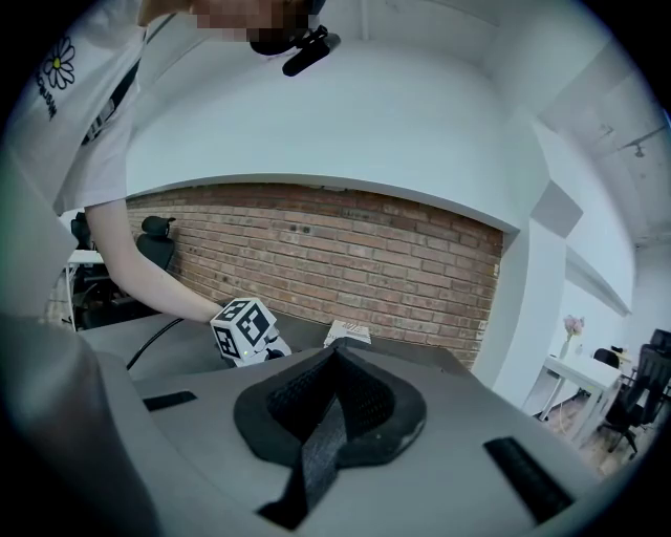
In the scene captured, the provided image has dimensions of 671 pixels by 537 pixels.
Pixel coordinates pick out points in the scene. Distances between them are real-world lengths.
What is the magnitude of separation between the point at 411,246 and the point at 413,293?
0.214 meters

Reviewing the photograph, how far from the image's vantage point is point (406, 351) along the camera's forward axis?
608mm

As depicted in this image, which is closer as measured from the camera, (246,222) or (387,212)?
(387,212)

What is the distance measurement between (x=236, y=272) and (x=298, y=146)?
29.07 inches

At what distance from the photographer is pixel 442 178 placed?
543 mm

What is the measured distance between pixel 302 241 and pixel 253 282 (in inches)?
14.00

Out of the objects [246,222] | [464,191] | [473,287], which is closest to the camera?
[464,191]

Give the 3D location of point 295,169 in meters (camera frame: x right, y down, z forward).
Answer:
(-0.183, -0.444, 0.627)

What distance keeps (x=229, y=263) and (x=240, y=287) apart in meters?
0.163

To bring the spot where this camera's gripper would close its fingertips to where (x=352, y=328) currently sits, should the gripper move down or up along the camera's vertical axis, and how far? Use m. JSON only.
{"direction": "down", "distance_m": 0.211}

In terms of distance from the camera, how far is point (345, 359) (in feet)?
0.304

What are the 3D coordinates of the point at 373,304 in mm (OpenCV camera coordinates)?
(174, 166, 716)

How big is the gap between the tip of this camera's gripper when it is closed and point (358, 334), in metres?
0.570

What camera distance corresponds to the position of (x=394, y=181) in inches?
22.49

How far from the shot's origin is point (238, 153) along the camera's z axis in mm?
675

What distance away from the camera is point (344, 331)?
626 mm

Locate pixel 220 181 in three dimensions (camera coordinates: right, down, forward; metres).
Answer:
(-0.699, -0.527, 0.762)

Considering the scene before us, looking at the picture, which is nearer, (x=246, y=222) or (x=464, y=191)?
(x=464, y=191)

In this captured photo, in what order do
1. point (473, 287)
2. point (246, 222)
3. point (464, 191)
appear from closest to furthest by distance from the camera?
1. point (464, 191)
2. point (473, 287)
3. point (246, 222)

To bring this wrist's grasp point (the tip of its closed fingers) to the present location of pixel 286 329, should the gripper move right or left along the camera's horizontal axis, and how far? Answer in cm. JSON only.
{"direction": "left", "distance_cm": 19.7}

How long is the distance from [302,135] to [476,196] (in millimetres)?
847

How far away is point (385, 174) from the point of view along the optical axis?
1.889 ft

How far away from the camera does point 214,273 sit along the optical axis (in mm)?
845

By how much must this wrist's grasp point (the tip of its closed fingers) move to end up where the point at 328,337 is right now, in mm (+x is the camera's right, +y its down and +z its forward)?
(-21, 198, 449)

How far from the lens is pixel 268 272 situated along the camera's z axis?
31.05 inches

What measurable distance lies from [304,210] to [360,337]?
64.1cm
